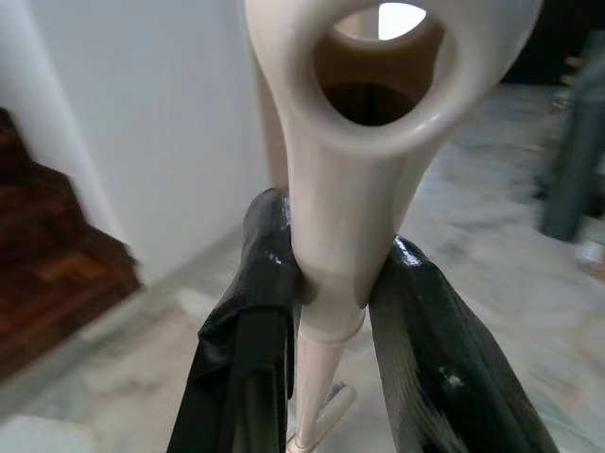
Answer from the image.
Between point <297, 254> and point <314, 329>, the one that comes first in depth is point <297, 254>.
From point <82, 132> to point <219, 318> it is 94 centimetres.
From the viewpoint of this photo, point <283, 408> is 6 centimetres away.
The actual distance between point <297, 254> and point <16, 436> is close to 109 centimetres.
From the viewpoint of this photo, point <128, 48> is 87 centimetres away.
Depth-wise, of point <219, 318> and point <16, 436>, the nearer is point <219, 318>.
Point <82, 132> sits 85 centimetres from the camera.
